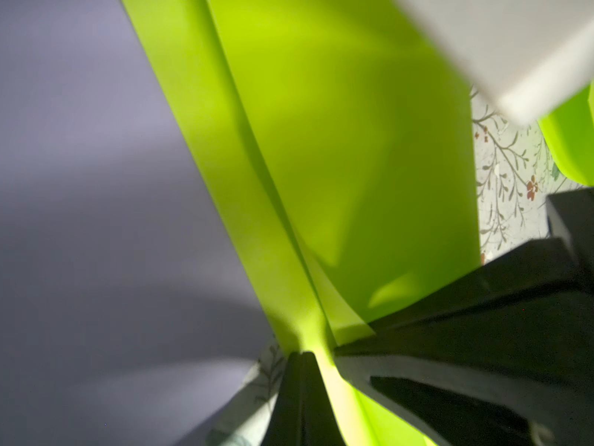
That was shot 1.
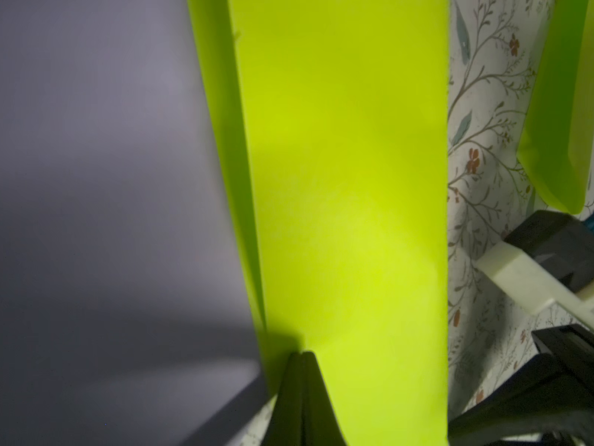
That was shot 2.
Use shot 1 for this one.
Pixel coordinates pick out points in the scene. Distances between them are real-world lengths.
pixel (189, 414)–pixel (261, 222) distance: 6.1 centimetres
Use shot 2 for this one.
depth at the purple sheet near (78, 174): 5.8 centimetres
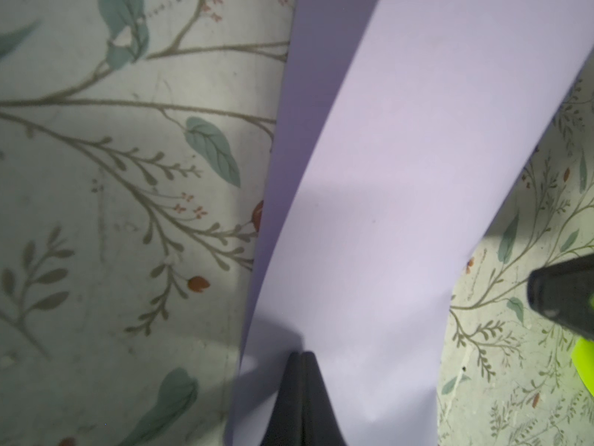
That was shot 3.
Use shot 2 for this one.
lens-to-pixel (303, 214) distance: 8.9 centimetres
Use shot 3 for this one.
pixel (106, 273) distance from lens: 7.3 centimetres
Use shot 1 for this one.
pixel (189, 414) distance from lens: 7.9 centimetres
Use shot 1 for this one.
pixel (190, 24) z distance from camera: 6.4 centimetres
